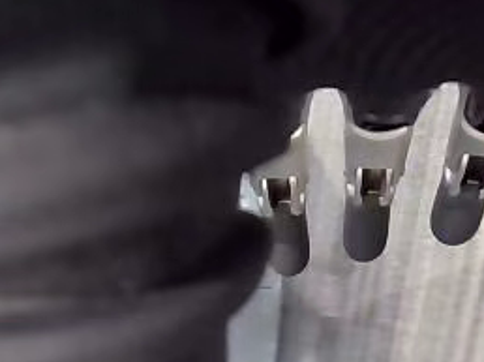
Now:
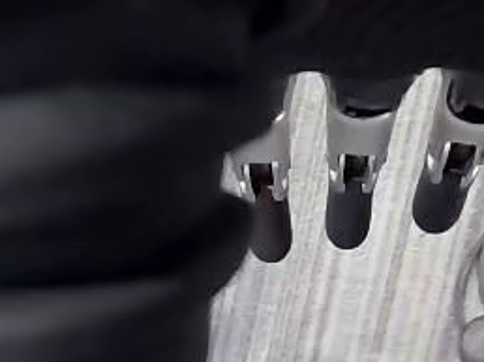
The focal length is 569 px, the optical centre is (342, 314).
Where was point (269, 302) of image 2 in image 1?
hidden
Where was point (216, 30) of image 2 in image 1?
on the gripper
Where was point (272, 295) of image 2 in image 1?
hidden
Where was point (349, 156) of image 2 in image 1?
on the gripper
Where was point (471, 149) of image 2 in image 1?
on the gripper
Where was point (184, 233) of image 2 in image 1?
on the gripper
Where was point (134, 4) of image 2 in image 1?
on the gripper
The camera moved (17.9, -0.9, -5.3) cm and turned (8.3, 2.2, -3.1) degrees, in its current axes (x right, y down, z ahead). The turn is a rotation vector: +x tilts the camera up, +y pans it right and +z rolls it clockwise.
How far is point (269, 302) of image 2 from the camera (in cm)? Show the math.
Same point in image 1: hidden, so can't triangulate
Estimated depth ~ 65.3 cm
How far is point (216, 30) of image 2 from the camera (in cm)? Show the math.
Same point in image 1: it moves with the camera, so can't triangulate
Estimated depth ~ 5.0 cm
